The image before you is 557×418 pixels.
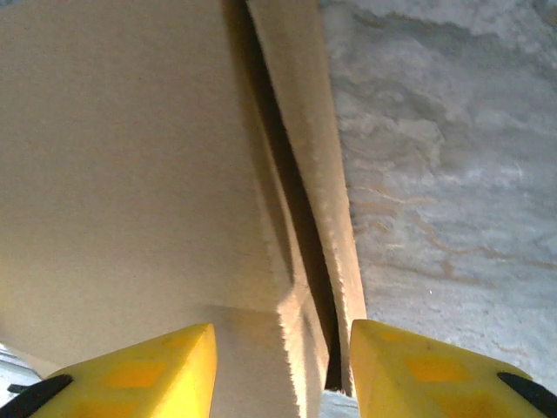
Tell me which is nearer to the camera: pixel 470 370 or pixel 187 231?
pixel 470 370

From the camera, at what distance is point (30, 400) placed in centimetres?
5.8

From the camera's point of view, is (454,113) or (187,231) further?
(187,231)

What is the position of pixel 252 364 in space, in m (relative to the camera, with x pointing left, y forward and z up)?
(0.011, 0.133, -0.061)

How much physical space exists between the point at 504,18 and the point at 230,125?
0.245 ft

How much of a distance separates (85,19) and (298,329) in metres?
0.12

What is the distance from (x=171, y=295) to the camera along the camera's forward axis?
0.448 feet

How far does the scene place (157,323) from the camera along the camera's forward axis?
14.8cm

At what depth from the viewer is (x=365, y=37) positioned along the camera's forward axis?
95 millimetres

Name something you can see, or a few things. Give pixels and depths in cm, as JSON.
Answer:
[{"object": "main panel", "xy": [130, 174], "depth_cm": 12.1}]

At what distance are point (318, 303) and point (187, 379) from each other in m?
0.06

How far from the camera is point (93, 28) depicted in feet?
0.34

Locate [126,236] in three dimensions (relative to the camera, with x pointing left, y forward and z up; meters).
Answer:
(0.060, 0.134, -0.011)

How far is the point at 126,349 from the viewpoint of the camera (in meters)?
0.08

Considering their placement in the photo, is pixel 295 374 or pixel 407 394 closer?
pixel 407 394

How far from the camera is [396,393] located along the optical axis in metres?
0.06

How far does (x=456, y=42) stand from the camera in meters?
0.09

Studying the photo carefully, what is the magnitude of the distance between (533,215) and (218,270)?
0.11 m
